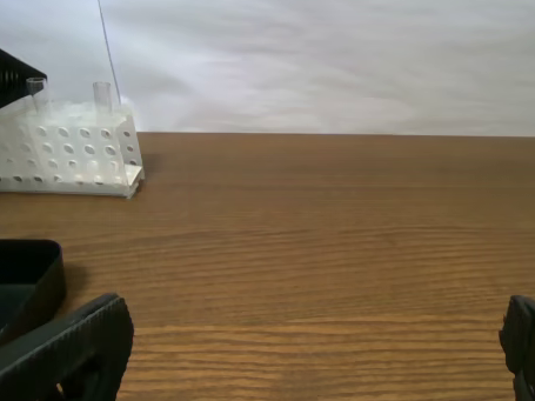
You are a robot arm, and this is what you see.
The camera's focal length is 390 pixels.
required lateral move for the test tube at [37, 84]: left
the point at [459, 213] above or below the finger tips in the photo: above
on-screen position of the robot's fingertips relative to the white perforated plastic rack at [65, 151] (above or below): below
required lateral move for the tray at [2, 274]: left
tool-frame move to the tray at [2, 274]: 10.5 inches to the left, 5.3 inches down, 6.9 inches forward
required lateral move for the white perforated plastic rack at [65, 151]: left
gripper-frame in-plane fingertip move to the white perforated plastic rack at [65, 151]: 10.9 inches to the left, 3.0 inches down
